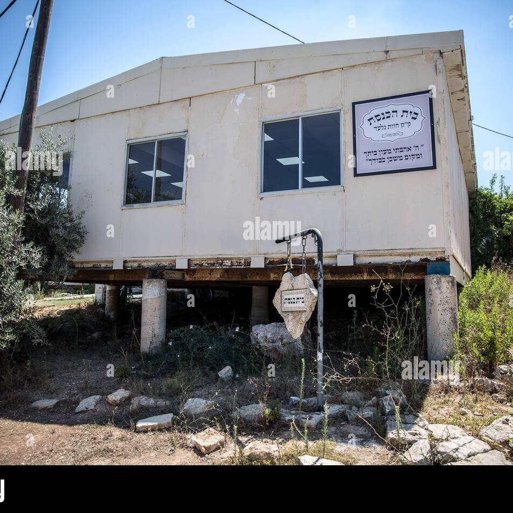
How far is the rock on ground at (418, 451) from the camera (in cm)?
344.9
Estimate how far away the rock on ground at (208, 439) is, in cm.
405.1
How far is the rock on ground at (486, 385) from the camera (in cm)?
493.4
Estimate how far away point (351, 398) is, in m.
4.906
